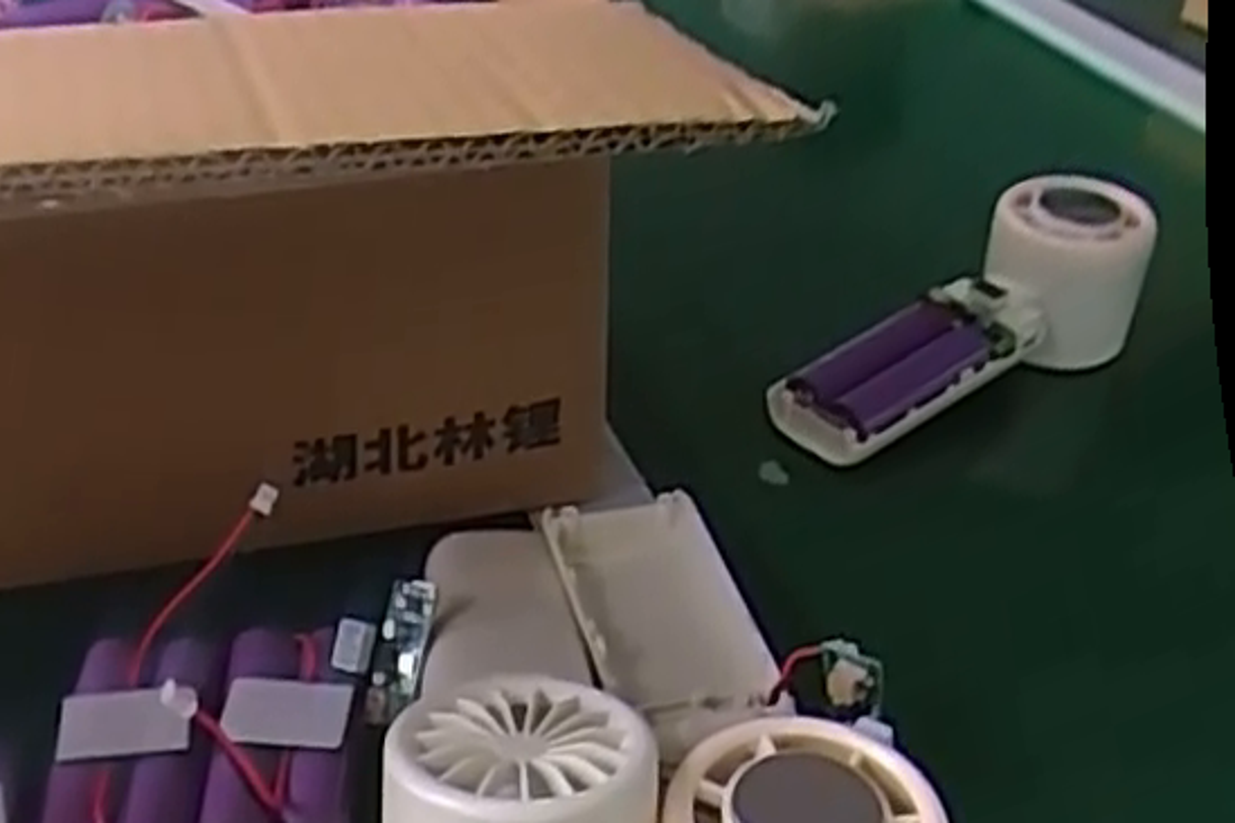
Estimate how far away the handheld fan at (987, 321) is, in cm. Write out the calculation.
Edges: (830, 465), (1146, 199)
Real size ≈ 14.7 cm
Size in the image = √((1146 − 830)² + (465 − 199)²) = 413 px
Focal length ≈ 1450 px
Distance = focal length × real size / size in the image = 1450 × 14.7 / 413 = 51.6 cm
